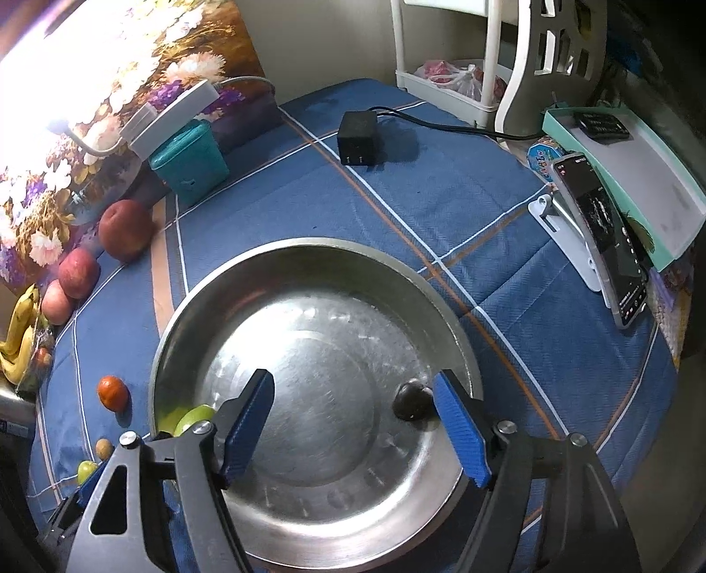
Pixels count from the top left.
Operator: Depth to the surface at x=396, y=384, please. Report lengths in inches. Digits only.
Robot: 7.0
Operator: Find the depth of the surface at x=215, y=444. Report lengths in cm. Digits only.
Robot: 6.5
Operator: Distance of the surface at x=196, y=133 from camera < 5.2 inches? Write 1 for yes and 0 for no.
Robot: 0
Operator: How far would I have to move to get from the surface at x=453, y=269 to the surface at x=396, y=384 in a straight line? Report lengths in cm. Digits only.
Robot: 10.0
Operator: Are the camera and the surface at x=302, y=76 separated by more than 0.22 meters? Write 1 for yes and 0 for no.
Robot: 1
